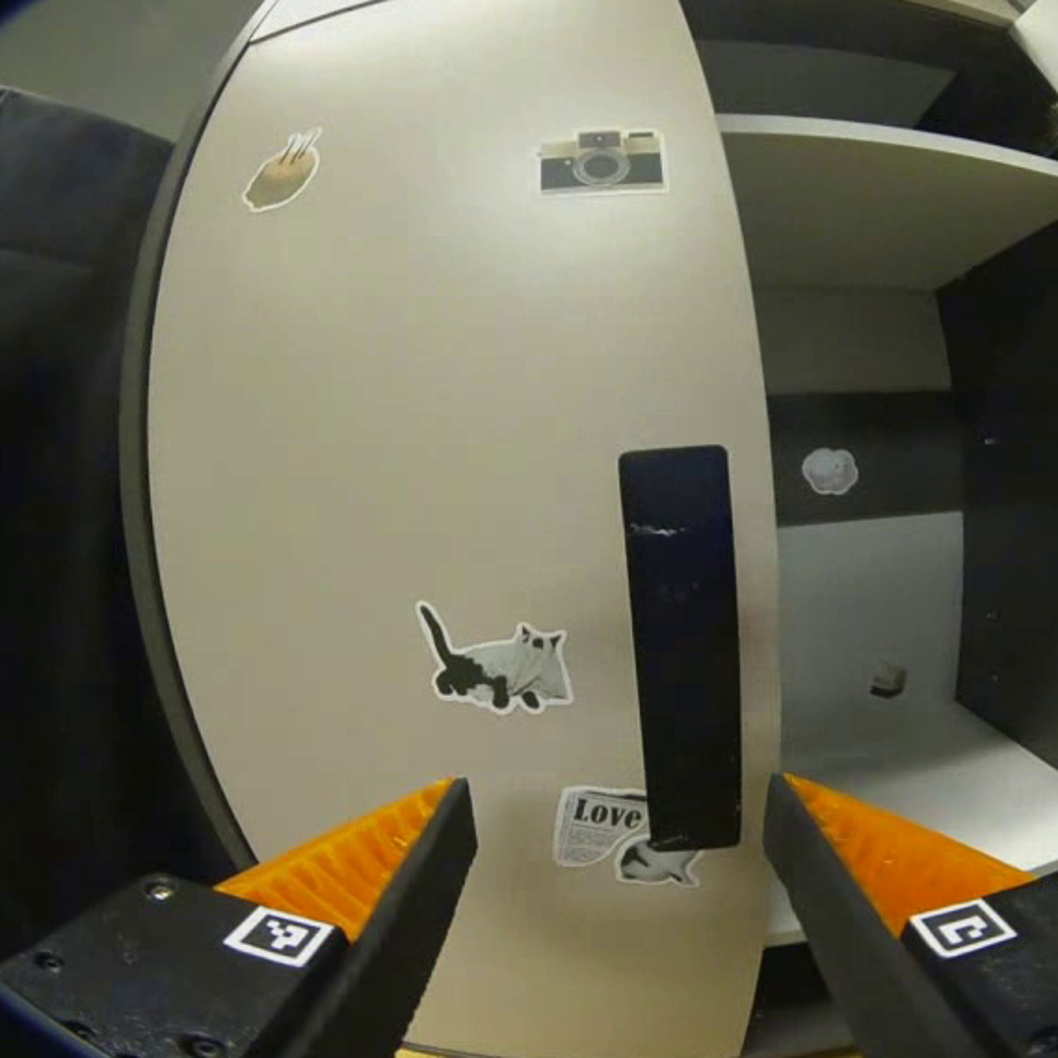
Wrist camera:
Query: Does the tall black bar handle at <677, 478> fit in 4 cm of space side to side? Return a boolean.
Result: true
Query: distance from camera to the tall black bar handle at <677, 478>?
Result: 155 mm
